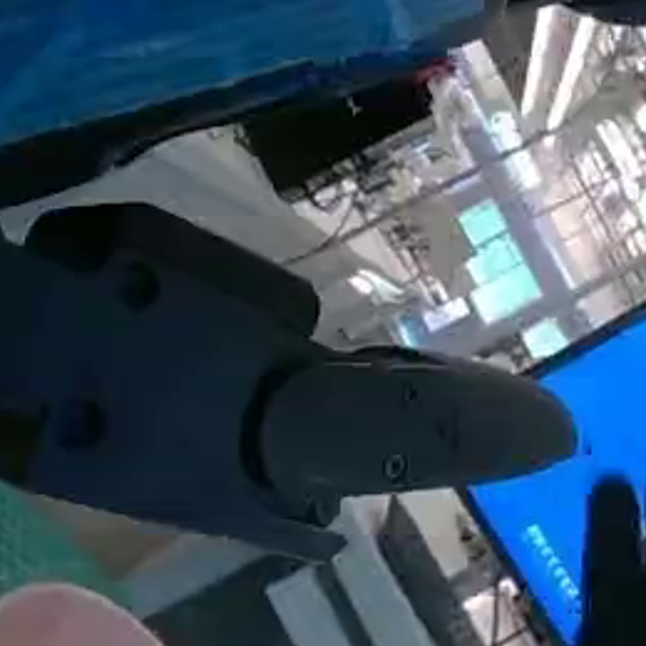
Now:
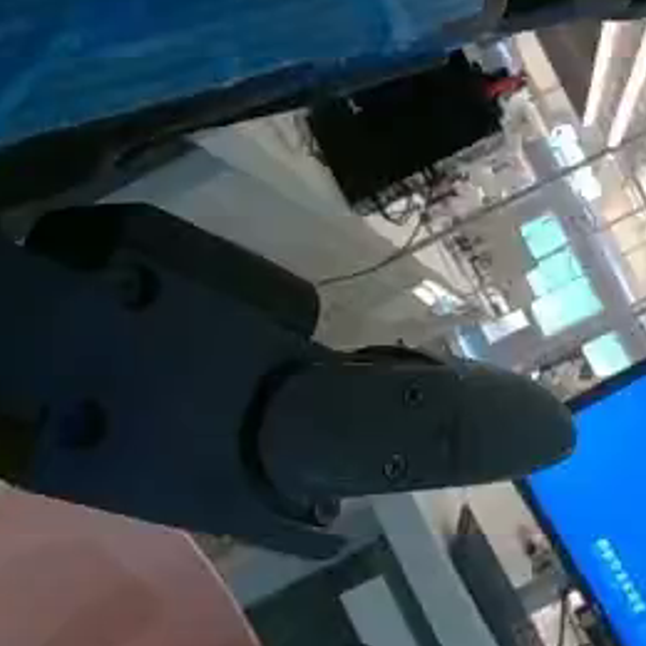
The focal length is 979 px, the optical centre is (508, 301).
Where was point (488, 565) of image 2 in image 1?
[419, 556]
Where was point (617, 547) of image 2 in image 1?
[547, 533]
